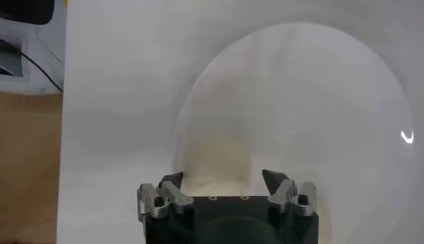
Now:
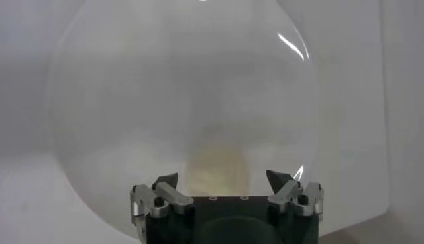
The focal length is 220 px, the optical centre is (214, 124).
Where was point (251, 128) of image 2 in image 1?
[335, 179]
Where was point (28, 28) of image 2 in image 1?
[169, 62]
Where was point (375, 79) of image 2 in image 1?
out of view
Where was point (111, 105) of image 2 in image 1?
[220, 138]
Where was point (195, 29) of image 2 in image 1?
[303, 80]
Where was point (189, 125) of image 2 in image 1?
[280, 167]
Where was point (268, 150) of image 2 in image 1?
[347, 204]
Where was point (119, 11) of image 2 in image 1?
[246, 58]
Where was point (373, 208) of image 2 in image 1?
out of view
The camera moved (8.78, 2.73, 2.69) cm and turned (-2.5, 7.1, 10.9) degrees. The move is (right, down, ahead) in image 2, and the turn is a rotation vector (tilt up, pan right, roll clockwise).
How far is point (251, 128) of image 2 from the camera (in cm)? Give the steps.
Match in image 1: (335, 179)
Lens distortion: small
Corrected for the turn = (335, 179) rotated by (2.5, -7.1, -10.9) degrees = (308, 146)
Shift in x = 308 - 251 = 57 px
Pixels from centre = 308 - 214 = 94 px
Depth = (focal length * move right - pixels from centre * move ahead) / shift = (220 * 8.78 - 94 * 2.69) / 57 = (1931.6 - 252.86) / 57 = 1678.74 / 57 = 29.5 cm
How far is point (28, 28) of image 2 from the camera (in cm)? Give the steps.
Match in image 1: (169, 62)
Lens distortion: small
Corrected for the turn = (169, 62) rotated by (2.5, -7.1, -10.9) degrees = (126, 62)
Shift in x = 126 - 28 = 98 px
Pixels from centre = 126 - 214 = -88 px
Depth = (focal length * move right - pixels from centre * move ahead) / shift = (220 * 8.78 - (-88) * 2.69) / 98 = (1931.6 - (-236.72)) / 98 = 2168.32 / 98 = 22.1 cm
